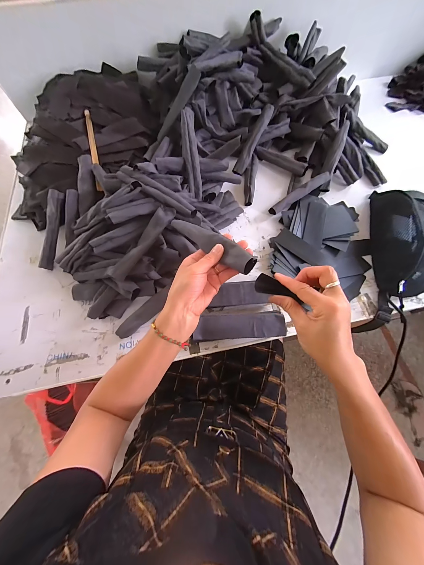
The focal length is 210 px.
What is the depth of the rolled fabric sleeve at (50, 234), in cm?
48.0
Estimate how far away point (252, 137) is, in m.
0.574
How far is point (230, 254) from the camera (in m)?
0.340
